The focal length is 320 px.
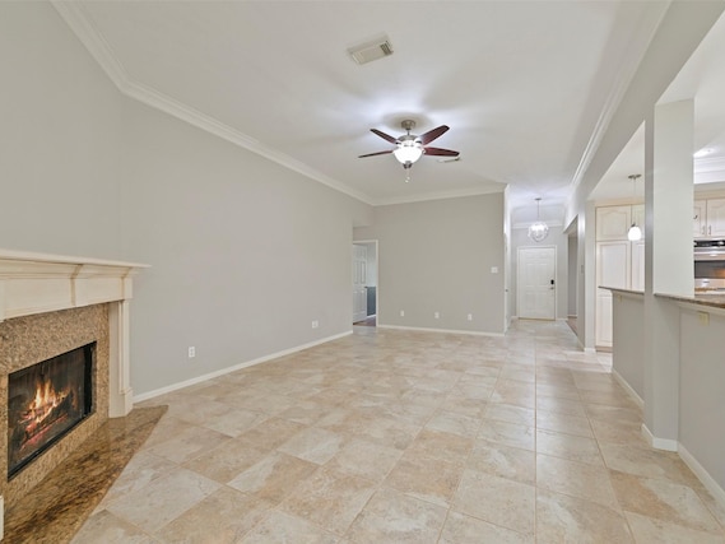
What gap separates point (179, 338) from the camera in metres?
3.38

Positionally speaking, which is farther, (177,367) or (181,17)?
(177,367)

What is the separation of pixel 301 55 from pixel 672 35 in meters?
2.45

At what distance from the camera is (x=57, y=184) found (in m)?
2.23

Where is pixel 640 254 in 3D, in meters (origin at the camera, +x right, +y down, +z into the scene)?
(4.21, -0.27, 4.64)

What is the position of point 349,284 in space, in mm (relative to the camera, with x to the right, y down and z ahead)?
(-238, 262, 6435)

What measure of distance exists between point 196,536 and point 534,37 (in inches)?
142

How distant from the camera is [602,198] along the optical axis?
4.66 metres

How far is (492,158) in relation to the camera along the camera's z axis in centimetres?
462

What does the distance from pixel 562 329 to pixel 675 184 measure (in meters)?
5.72

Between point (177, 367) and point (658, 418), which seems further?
point (177, 367)

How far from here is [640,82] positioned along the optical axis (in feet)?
7.76

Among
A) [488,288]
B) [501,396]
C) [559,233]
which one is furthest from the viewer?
[559,233]

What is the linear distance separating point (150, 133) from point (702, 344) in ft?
15.1

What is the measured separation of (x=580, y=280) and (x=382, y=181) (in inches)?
152

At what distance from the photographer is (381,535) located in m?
1.45

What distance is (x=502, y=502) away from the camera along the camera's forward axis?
5.37ft

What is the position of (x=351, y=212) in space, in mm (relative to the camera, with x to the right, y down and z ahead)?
(-215, -1218, 6494)

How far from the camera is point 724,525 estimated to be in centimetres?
143

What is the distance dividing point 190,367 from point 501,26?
163 inches

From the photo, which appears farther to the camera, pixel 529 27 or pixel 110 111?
pixel 110 111

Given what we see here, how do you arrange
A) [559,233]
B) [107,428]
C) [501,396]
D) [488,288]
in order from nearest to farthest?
1. [107,428]
2. [501,396]
3. [488,288]
4. [559,233]

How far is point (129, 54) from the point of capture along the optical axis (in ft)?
8.49
